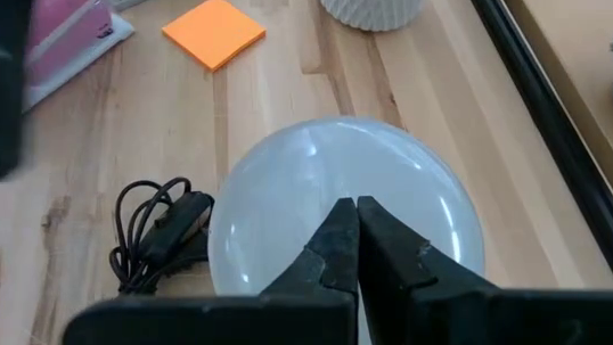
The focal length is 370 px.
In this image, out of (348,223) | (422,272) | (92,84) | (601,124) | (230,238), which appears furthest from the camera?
(601,124)

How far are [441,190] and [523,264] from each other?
227mm

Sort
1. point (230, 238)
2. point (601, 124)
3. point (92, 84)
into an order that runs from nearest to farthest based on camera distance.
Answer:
point (230, 238)
point (92, 84)
point (601, 124)

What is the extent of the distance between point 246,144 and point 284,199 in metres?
0.211

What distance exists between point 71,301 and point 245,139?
0.558ft

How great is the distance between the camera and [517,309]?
0.035 metres

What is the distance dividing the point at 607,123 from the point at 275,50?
1.163 ft

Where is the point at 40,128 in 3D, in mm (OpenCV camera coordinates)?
(-220, -37, 319)

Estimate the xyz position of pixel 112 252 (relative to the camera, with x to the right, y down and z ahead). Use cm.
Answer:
(-13.2, 5.4, 26.4)

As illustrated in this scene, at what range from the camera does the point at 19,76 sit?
11.7 cm

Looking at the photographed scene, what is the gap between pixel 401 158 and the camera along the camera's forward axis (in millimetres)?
127

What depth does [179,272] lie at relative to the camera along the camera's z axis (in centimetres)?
27.6

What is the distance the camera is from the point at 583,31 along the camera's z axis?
1.405 feet

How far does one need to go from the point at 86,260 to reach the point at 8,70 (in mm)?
202

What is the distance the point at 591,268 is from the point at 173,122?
0.374 m

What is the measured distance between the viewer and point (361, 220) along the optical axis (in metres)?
0.090

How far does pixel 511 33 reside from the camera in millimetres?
388

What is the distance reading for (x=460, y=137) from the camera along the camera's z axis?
34.4cm

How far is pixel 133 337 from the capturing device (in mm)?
37

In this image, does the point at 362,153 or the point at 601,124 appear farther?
the point at 601,124

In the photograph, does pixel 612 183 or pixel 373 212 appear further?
pixel 612 183

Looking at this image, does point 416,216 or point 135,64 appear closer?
point 416,216

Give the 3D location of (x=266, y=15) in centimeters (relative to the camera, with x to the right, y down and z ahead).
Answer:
(-4.2, -16.7, 39.1)
